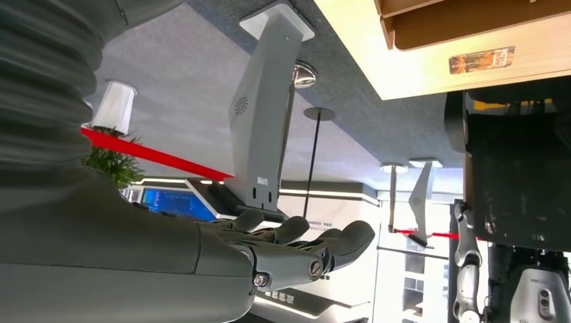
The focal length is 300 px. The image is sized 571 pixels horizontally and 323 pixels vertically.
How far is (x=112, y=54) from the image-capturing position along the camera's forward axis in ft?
6.33

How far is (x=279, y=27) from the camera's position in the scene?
1404 millimetres

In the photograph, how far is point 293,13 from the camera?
1.38 m

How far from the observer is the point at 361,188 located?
4.13 meters

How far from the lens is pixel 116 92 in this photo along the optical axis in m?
2.27

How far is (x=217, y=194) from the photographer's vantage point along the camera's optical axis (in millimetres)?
1257

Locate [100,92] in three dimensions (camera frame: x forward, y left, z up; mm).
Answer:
(2391, 1480, 548)

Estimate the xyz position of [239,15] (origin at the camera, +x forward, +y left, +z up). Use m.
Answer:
(1.454, 0.225, 0.708)

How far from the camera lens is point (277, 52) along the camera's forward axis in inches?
54.79

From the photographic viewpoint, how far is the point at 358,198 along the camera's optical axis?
409.5cm

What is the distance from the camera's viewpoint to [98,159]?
249.1 centimetres
